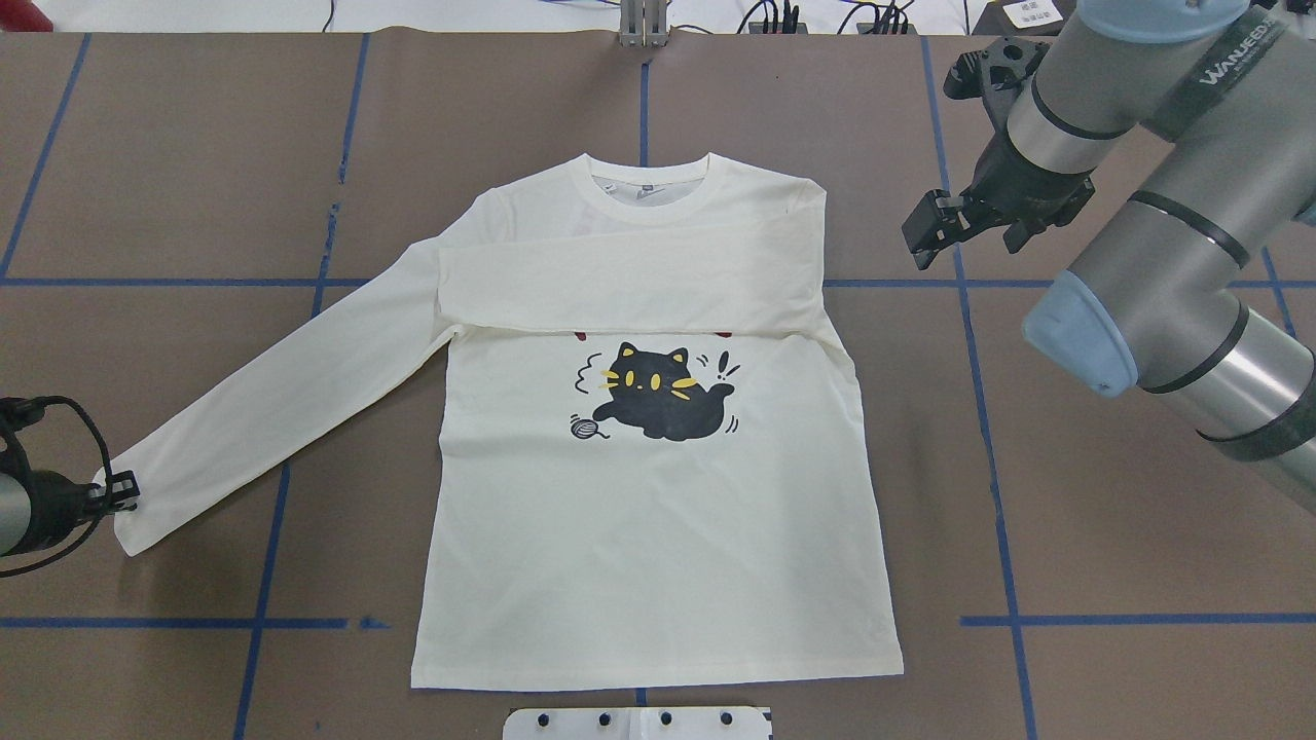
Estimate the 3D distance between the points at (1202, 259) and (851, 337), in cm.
47.1
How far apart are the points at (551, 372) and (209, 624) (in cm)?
44.3
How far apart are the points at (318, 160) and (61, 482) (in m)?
0.49
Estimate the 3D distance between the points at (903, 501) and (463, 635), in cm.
49.8
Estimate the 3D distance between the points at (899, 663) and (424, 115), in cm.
89.8
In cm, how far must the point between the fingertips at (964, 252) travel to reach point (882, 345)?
20.0
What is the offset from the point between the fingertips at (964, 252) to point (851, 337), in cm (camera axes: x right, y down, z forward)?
-6.0, 7.4, 18.3
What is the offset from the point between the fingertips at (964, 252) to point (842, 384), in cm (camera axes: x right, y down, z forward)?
-7.8, 13.1, 15.8
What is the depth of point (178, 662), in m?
0.74
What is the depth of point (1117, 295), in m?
0.43
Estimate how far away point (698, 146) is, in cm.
97.3
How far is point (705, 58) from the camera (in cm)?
102.9
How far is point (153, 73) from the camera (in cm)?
101.2
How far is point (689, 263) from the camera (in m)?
0.90
